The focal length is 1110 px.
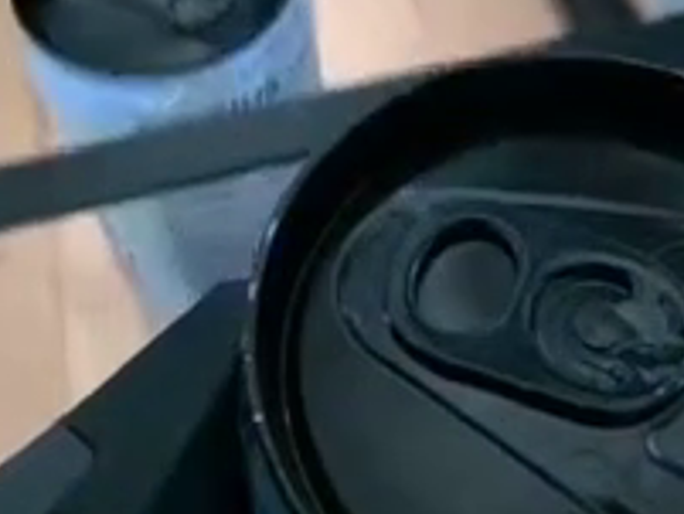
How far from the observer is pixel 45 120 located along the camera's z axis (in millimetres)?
392

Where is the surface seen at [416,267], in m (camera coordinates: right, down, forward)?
(0.006, 0.001, 0.093)

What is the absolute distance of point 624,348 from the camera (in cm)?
8.8

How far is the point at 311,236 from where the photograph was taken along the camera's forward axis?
3.75 inches

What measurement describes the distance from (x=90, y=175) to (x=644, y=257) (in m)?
0.089

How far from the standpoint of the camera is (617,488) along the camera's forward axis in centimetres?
8.4

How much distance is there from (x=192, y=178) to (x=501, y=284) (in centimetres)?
7.4

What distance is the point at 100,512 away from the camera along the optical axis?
68 mm

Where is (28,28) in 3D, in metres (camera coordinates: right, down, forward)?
(-0.057, -0.042, 0.206)

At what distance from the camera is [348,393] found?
89mm

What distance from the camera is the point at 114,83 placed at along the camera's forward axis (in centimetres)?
20.0

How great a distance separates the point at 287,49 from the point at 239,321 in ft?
0.386

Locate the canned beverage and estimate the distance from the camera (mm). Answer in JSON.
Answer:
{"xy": [590, 369], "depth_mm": 87}

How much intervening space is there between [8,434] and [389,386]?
264 mm

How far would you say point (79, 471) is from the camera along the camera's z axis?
0.237ft
